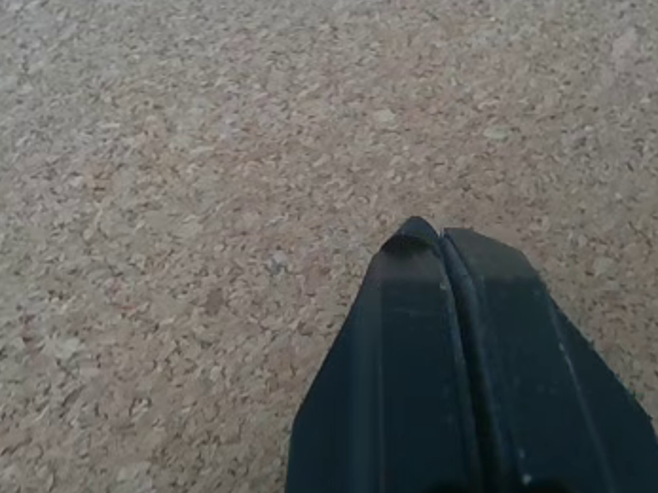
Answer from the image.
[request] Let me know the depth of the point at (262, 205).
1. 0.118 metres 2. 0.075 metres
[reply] 1
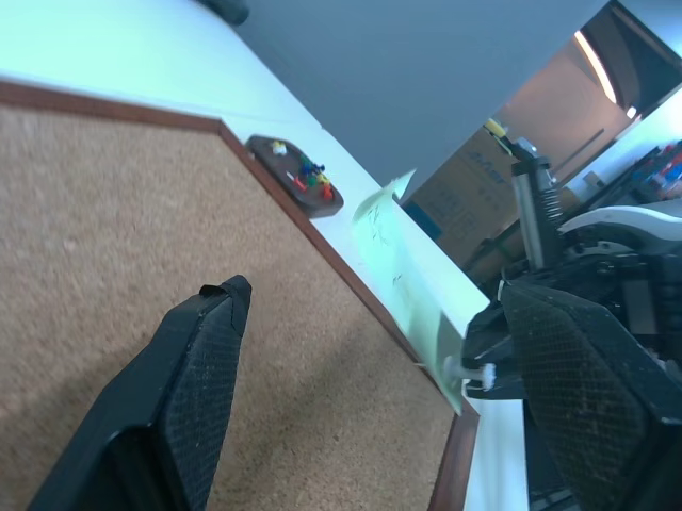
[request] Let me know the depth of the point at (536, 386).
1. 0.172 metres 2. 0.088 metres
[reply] 2
